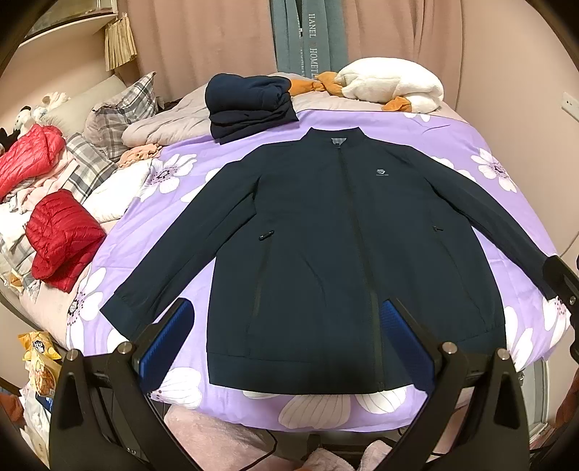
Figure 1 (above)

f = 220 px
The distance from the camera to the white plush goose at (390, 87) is sixty-seven centimetres.
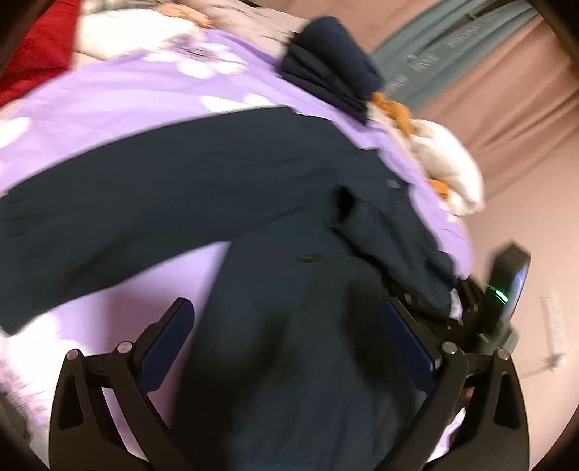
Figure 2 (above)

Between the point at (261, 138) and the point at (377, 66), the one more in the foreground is the point at (261, 138).
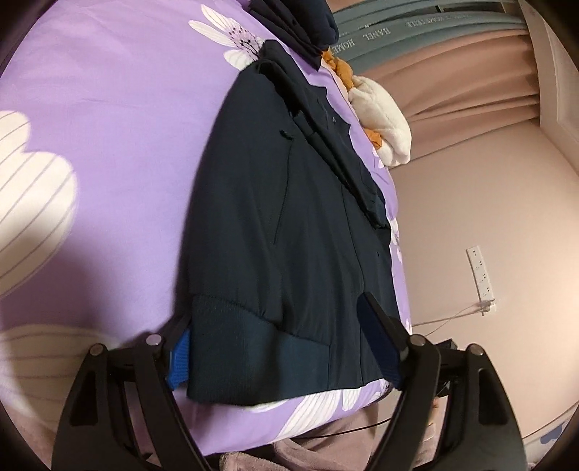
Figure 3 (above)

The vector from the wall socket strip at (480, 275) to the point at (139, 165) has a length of one hundred forty-four centimetres.
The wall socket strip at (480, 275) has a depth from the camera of ninety-one centimetres.
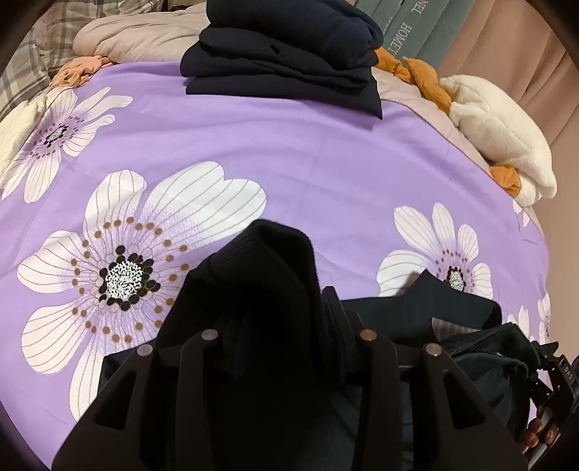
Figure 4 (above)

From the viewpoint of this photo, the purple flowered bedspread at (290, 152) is twenty-three centimetres away.
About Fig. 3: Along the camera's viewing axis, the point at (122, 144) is nine centimetres out.
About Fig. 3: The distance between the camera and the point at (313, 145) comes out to thirty-three centimetres.
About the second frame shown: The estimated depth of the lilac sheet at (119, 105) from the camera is nineteen centimetres.
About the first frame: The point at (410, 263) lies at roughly thirty-three centimetres from the camera.
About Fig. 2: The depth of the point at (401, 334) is eight centimetres.
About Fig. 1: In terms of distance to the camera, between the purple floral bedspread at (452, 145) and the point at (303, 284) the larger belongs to the purple floral bedspread at (452, 145).
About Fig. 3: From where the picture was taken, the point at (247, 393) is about nine centimetres away.
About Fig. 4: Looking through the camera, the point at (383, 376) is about five centimetres away.
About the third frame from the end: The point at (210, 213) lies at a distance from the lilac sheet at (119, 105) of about twenty-one centimetres.
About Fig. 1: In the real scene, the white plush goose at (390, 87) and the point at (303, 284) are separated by eighty-three centimetres, point to point.
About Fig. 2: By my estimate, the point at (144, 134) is eighteen centimetres from the camera.
